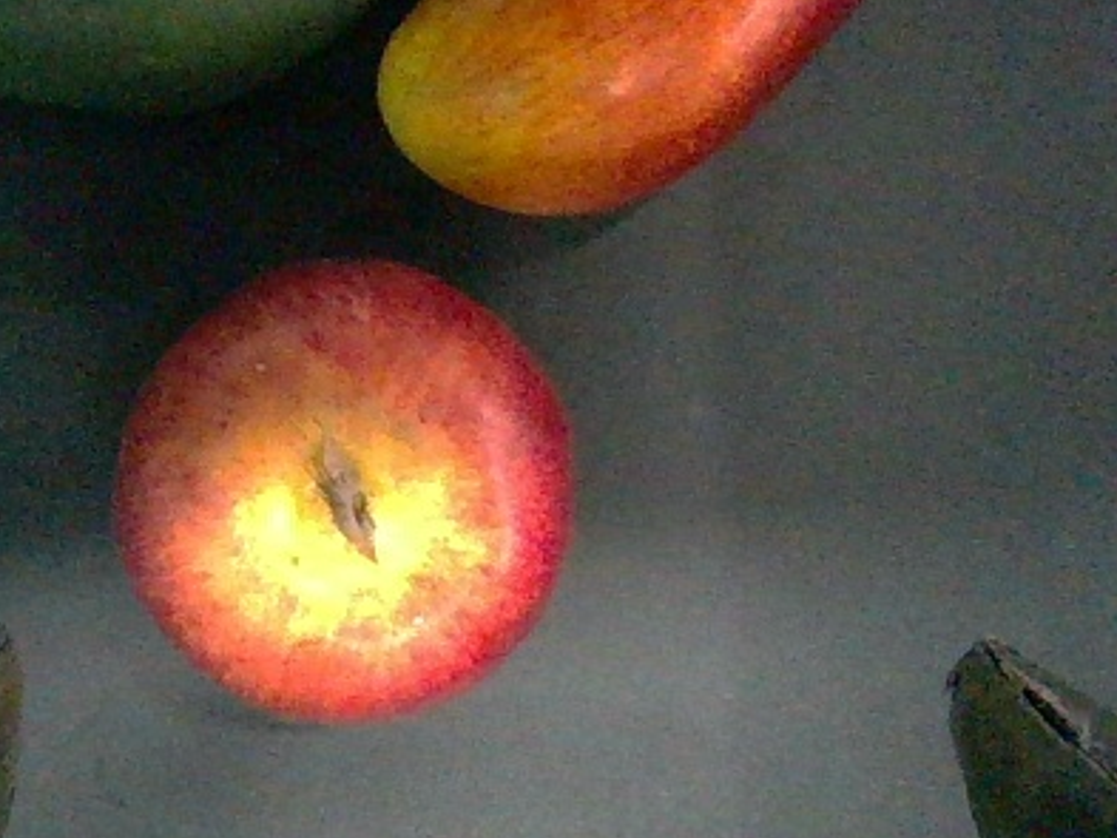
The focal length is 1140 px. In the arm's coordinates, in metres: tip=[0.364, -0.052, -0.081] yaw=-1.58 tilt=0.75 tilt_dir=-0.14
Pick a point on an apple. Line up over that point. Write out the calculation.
Apple: at (345, 492)
Spot straight below the gripper: (387, 669)
Gap right in the picture ≈ -0.008 m
Gap up in the picture ≈ 0.025 m
Picture right, in the arm's axes = (cos(yaw), sin(yaw)) = (cos(-1.58), sin(-1.58)) = (-0.009, -1.000)
Picture up, in the arm's axes = (-sin(yaw), cos(yaw)) = (1.000, -0.009)
Move = gap right × picture right + gap up × picture up = -0.008 × (-0.009, -1.000) + 0.025 × (1.000, -0.009) = (0.025, 0.008) m
Goal = tip + move = (0.364, -0.052) + (0.025, 0.008) = (0.389, -0.044) m
Length of the move = √(0.025² + 0.008²) = 0.026 m
Lined up before the move (within 0.02 m)? 0.026 ≥ 0.02, so no
